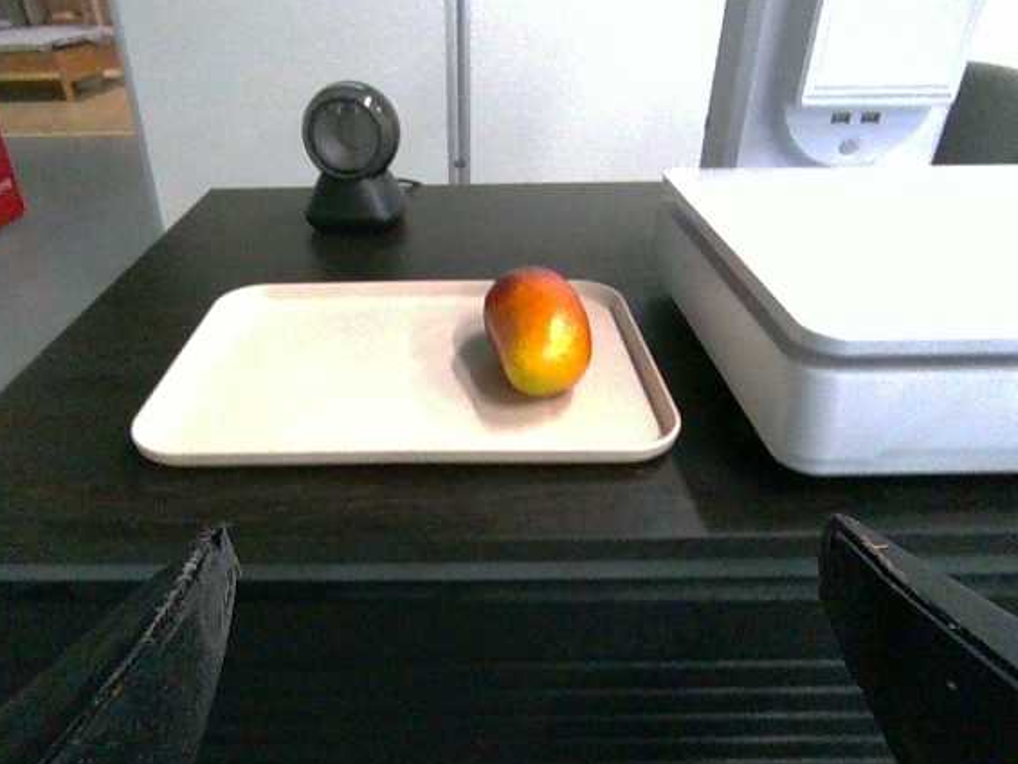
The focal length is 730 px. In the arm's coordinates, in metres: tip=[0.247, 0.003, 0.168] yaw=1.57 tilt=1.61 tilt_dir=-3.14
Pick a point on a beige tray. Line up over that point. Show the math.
Beige tray: pixel (319, 370)
Going straight down, the gripper lands: below the picture
Error right in the picture: about -0.099 m
Error up in the picture: about 0.350 m
Picture right, in the arm's axes = (cos(yaw), sin(yaw)) = (cos(1.57), sin(1.57)) = (0.001, 1.000)
Picture up, in the arm's axes = (-sin(yaw), cos(yaw)) = (-1.000, 0.001)
Move = error right * picture right + error up * picture up = -0.099 * (0.001, 1.000) + 0.350 * (-1.000, 0.001) = (-0.350, -0.099) m
New position = tip + move = (0.247, 0.003) + (-0.350, -0.099) = (-0.103, -0.096) m
Distance to move = sqrt((-0.350)^2 + (-0.099)^2) = 0.364 m
Lined up before the move (within 0.02 m)? 0.364 >= 0.02, so no
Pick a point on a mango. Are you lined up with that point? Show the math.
Mango: pixel (536, 316)
Going straight down, the gripper lands: below the picture
Error right in the picture: about 0.038 m
Error up in the picture: about 0.317 m
Picture right, in the arm's axes = (cos(yaw), sin(yaw)) = (cos(1.57), sin(1.57)) = (0.001, 1.000)
Picture up, in the arm's axes = (-sin(yaw), cos(yaw)) = (-1.000, 0.001)
Move = error right * picture right + error up * picture up = 0.038 * (0.001, 1.000) + 0.317 * (-1.000, 0.001) = (-0.317, 0.038) m
New position = tip + move = (0.247, 0.003) + (-0.317, 0.038) = (-0.070, 0.041) m
Distance to move = sqrt((-0.317)^2 + 0.038^2) = 0.319 m
Lined up (within 0.02 m)? 0.319 >= 0.02, so no
